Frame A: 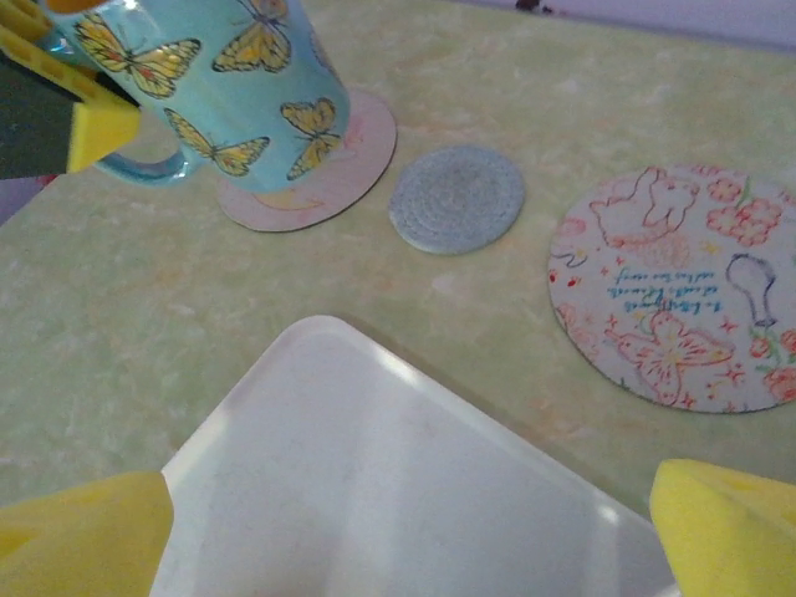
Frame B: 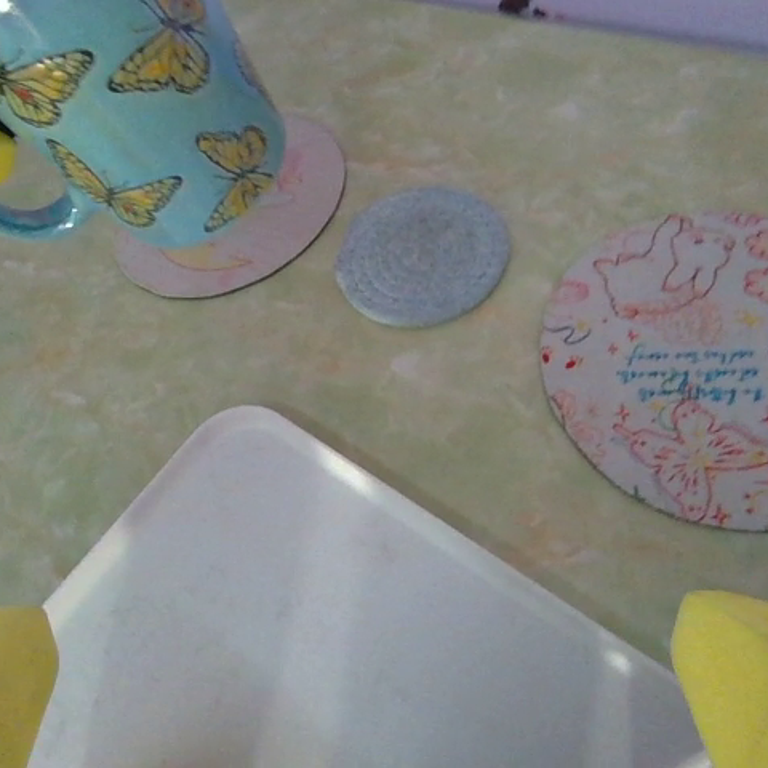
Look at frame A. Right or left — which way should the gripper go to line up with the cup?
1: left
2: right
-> 1: left
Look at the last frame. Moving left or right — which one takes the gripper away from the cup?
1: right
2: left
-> 1: right
